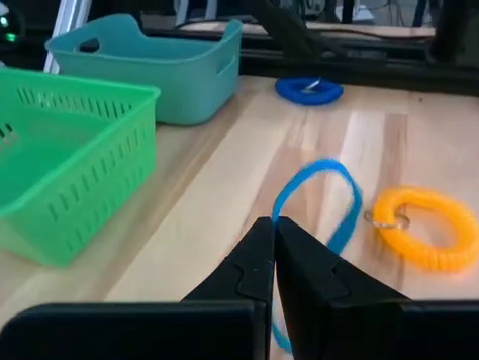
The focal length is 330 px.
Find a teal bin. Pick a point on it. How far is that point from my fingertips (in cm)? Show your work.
Where the fingertips would meet: pixel (281, 235), depth ≈ 10.9 cm
Teal bin: pixel (191, 67), depth ≈ 22.9 cm
Forward = object depth - fingertip depth = 22.9 - 10.9 = 12.0 cm
Right of the fingertips ≈ -5.1 cm
Down from the fingertips ≈ -9.7 cm
Total distance = sqrt(forward^2 + right^2 + down^2) = sqrt(12.0^2 + (-5.1)^2 + (-9.7)^2) = 16.3 cm
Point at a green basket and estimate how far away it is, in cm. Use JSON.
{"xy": [42, 151], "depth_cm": 25.4}
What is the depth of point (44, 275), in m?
0.17
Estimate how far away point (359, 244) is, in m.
0.17
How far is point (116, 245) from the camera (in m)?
0.18
